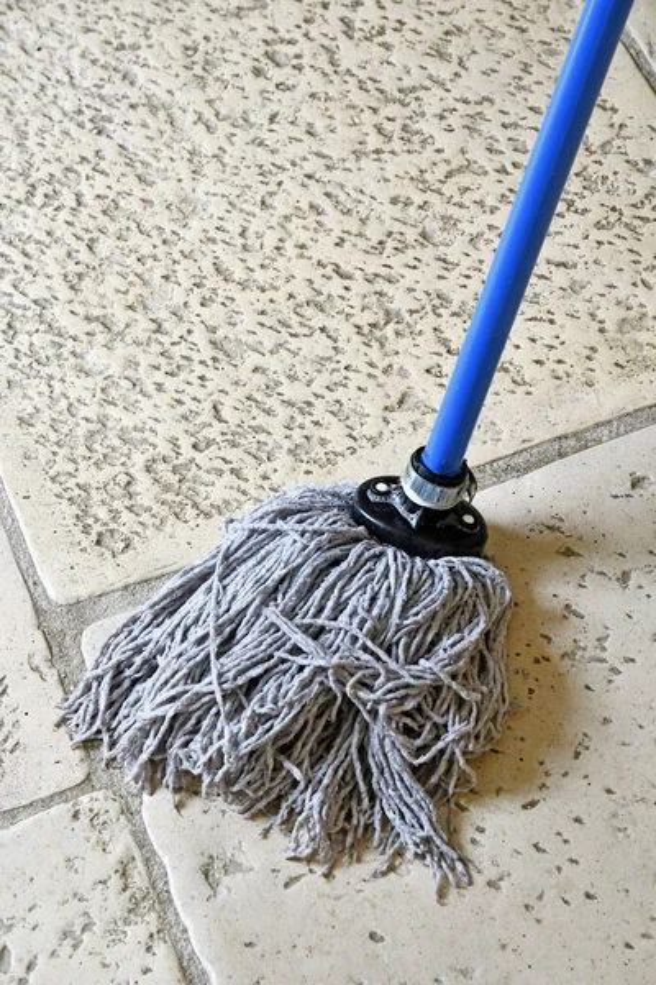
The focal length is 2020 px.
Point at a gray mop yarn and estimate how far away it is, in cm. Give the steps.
Position in the image: (312, 682)
Edge pixels: (99, 662), (505, 701)
Span in pixels = sqrt((505 - 99)**2 + (701 - 662)**2) = 408 px
Real span ~ 25.7 cm
Distance from the camera = focal length * real span / span in pixels = 2020 * 25.7 / 408 = 127.2 cm
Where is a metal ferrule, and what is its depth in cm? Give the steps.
Position in the image: (437, 490)
Edge pixels: (402, 486), (474, 493)
Span in pixels = sqrt((474 - 402)**2 + (493 - 486)**2) = 72 px
Real span ~ 4.7 cm
Distance from the camera = focal length * real span / span in pixels = 2020 * 4.7 / 72 = 131.9 cm
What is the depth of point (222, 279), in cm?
155.9
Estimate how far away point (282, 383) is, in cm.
149.6
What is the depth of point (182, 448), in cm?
145.3
